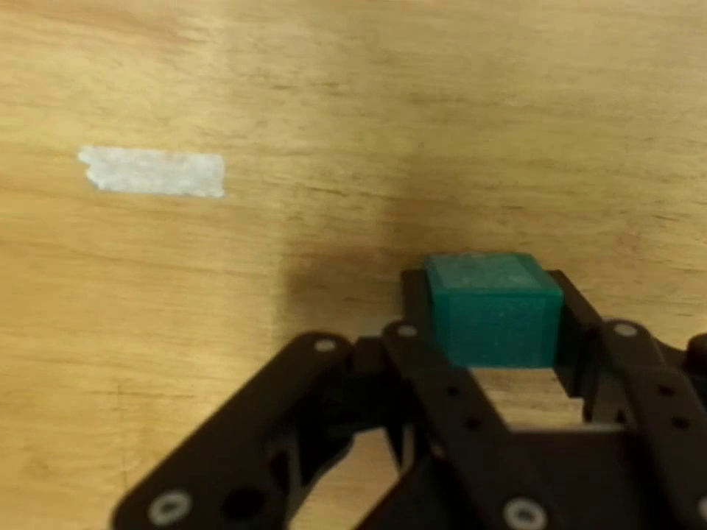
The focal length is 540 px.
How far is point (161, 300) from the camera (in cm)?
17.6
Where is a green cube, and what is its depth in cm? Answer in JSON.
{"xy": [496, 324], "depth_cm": 14.3}
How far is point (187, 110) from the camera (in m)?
0.158
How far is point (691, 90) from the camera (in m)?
0.160
